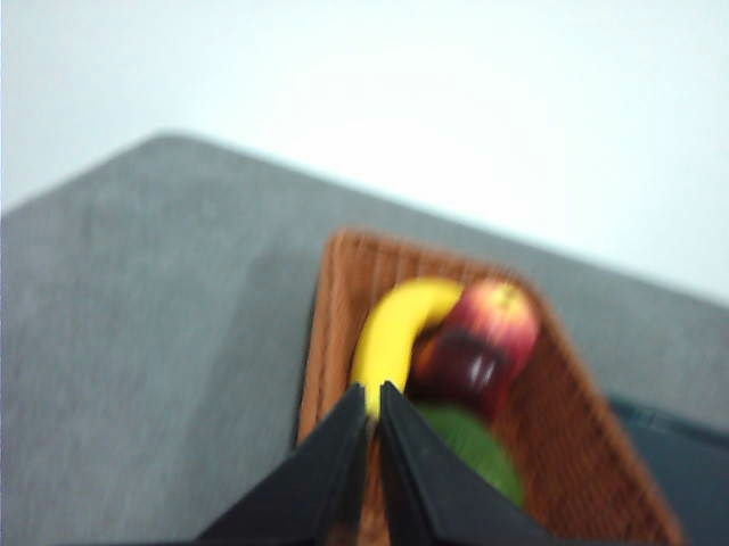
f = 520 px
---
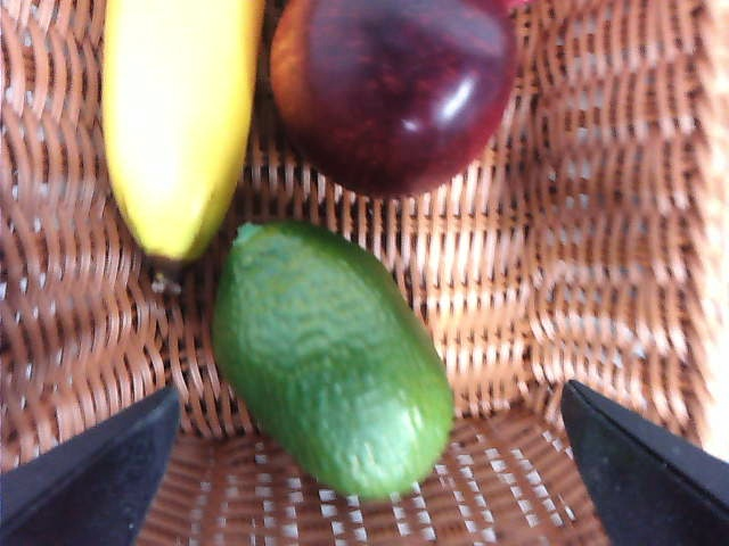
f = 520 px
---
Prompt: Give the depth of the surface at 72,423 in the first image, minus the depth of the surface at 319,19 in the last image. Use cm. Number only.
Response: 15.8

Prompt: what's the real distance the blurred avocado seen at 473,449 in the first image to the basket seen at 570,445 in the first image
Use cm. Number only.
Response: 10.2

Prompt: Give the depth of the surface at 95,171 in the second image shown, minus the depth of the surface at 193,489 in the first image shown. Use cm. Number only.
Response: -12.2

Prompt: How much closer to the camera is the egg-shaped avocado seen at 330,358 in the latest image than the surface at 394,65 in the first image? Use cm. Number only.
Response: 54.0

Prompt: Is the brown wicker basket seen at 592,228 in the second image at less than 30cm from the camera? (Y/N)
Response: Y

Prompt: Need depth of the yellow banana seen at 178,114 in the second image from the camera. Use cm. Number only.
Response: 13.4

